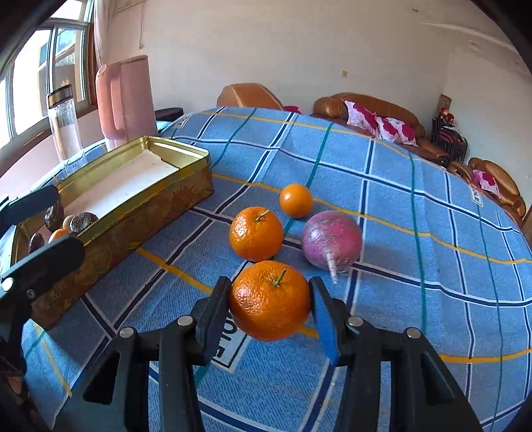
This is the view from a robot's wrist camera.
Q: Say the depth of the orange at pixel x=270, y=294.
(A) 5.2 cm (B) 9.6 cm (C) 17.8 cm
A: B
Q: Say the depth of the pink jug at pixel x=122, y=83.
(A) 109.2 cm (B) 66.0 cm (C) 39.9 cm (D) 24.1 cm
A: D
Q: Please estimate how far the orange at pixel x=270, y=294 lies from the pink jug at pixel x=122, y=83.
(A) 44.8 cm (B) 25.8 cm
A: A
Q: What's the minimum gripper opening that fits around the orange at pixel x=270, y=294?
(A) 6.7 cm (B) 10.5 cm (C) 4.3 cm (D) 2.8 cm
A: C
